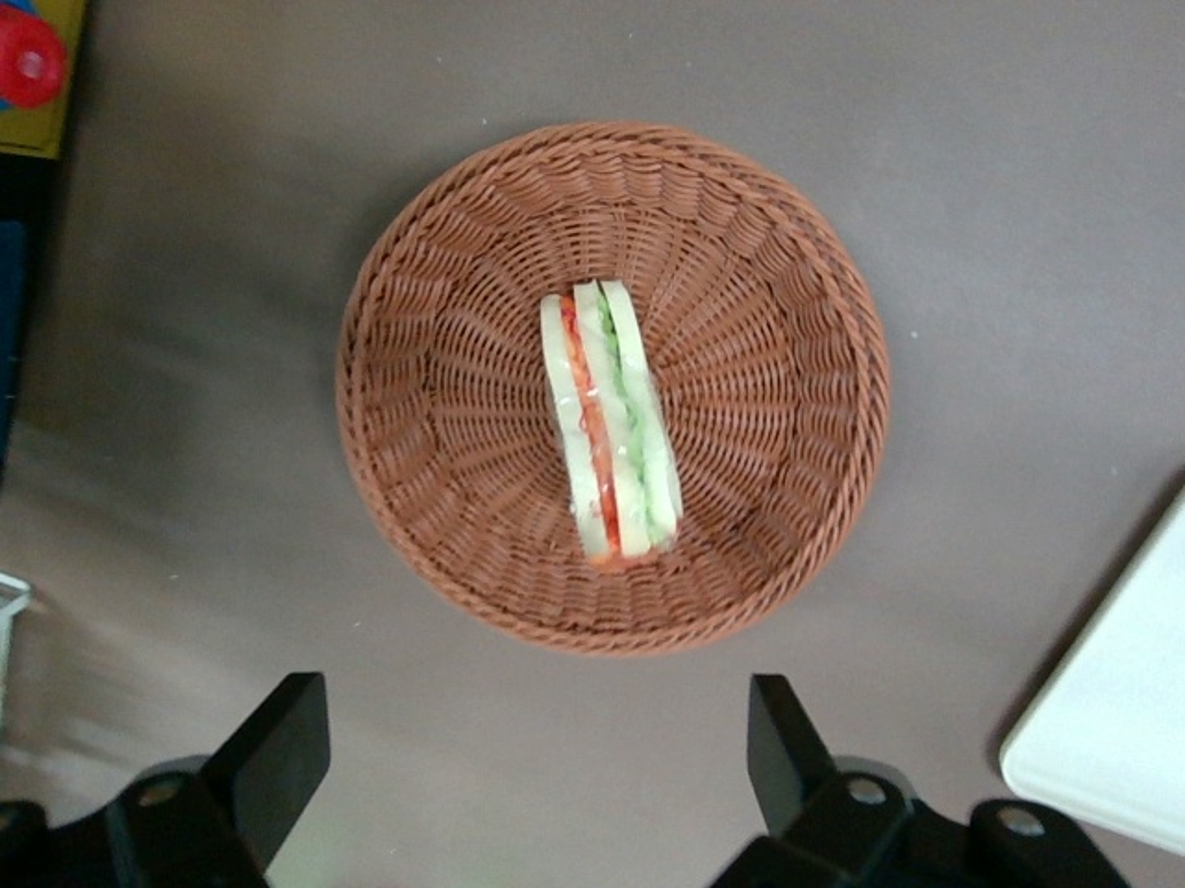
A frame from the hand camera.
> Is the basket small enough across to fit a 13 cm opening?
nope
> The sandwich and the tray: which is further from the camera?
the tray
